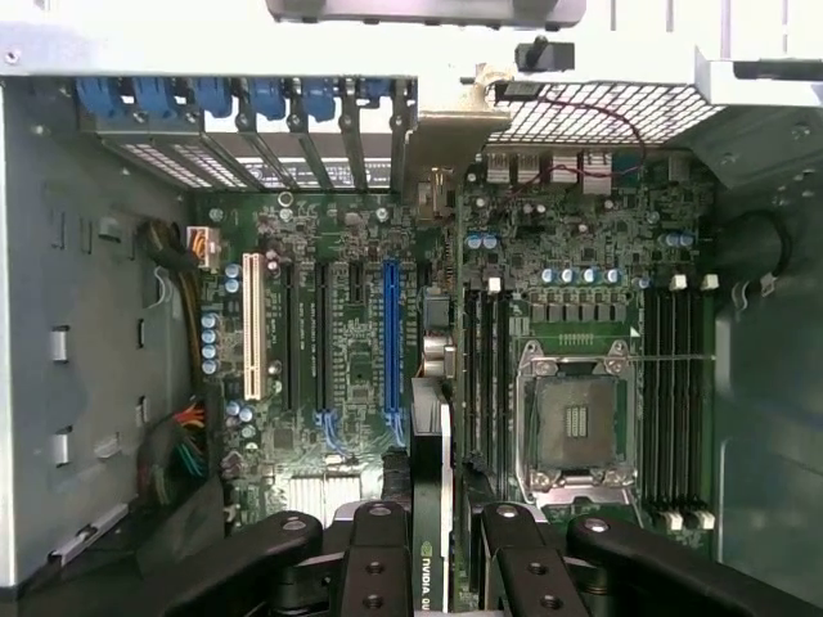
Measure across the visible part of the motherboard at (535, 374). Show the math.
Actual size: about 30.4 cm
Opposite edges: (223, 407), (711, 357)
Apparent size = sqrt((711 - 223)^2 + (407 - 357)^2) = 491 px
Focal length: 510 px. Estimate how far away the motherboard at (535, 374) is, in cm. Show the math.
Distance = focal length * actual size / apparent size = 510 * 30.4 / 491 = 31.6 cm
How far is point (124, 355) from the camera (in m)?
0.23
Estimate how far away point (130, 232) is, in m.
0.24
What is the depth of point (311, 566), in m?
0.09
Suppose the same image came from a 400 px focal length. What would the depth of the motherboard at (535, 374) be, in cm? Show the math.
Distance = focal length * actual size / apparent size = 400 * 30.4 / 491 = 24.8 cm
